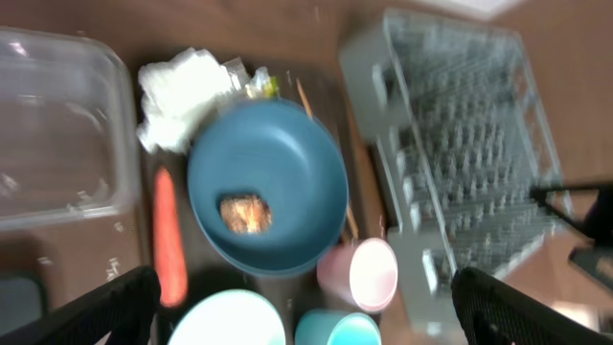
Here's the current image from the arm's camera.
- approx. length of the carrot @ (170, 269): 13.2 centimeters
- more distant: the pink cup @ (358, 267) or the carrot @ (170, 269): the pink cup
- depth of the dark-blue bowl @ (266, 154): 40.4 centimeters
